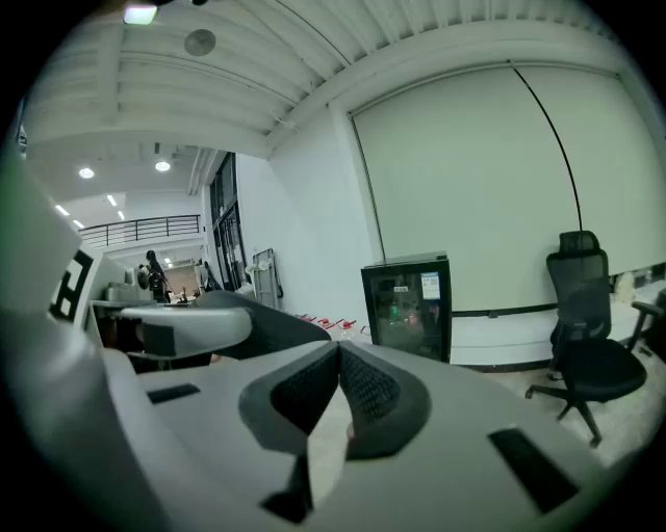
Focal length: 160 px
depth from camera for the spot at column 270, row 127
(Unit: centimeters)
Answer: 160.6 centimeters
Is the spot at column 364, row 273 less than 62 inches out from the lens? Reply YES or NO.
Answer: YES
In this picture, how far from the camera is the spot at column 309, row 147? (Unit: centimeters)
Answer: 147.0 centimeters
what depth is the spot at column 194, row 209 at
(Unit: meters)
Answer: 4.924 meters
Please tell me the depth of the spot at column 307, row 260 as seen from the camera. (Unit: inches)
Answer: 68.2 inches
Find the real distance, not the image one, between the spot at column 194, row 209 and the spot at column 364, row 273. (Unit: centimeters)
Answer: 755.0 centimeters
